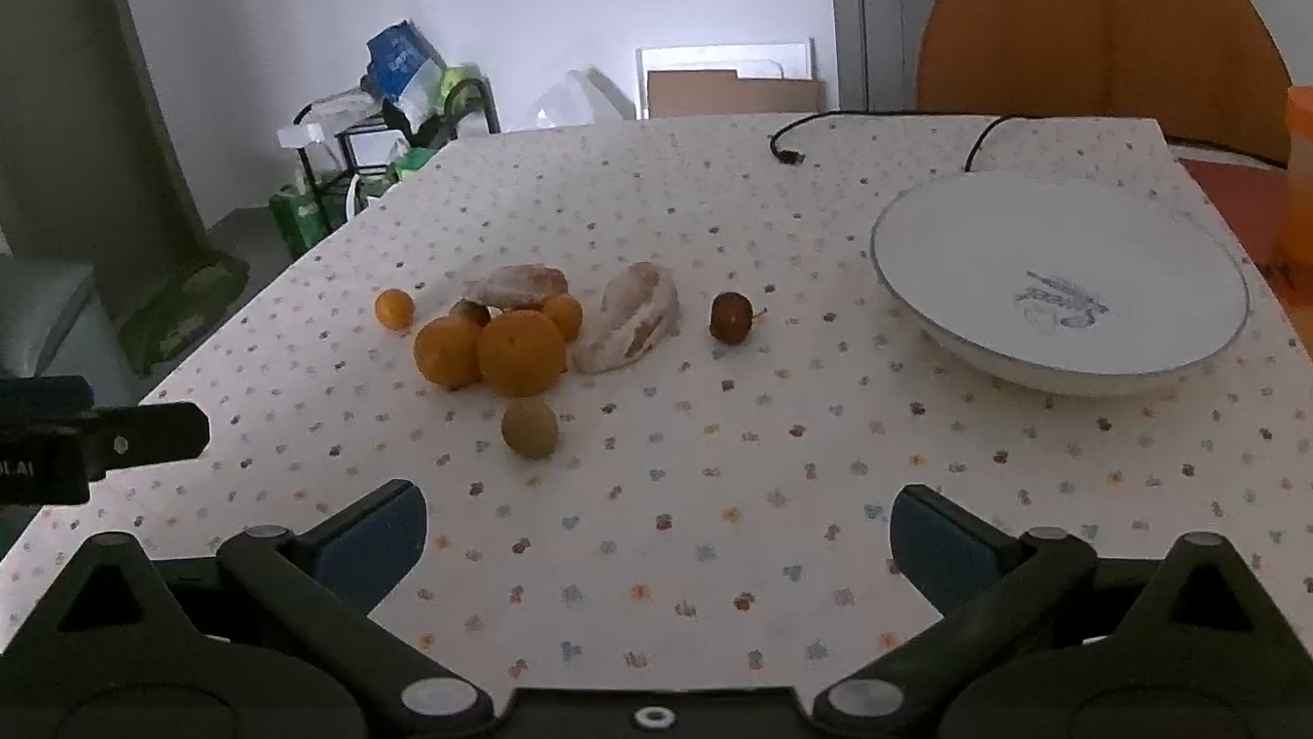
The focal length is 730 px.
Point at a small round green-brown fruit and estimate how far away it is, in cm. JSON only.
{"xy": [528, 420], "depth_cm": 31.0}
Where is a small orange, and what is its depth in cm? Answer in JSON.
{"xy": [523, 350], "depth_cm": 33.9}
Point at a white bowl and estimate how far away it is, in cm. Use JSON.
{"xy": [1058, 283], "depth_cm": 35.8}
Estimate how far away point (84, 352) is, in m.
1.262
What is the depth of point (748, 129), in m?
0.620
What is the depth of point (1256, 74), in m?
0.558
